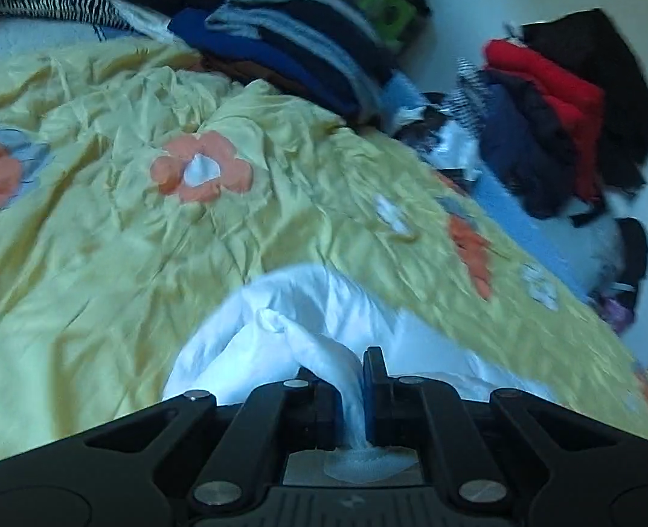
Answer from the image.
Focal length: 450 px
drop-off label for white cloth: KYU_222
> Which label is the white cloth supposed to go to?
The white cloth goes to KYU_222.
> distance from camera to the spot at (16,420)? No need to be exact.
about 18 cm
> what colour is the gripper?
Black, with silvery screw heads
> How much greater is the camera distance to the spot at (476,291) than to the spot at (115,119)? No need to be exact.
about 16 cm
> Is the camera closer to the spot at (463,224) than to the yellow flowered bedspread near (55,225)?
no
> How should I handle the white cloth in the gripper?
Keep a steady grip on the bunched part and lift slowly so the loose fabric doesn't snag or drag.
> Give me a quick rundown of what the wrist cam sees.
The gripper is over a wrinkled bedspread with flower shapes on it, and a white cloth is bunched between its jaws. Piles of clothes and other fabrics sit along the far edge and off to the right.
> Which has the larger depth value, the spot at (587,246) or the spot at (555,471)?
the spot at (587,246)
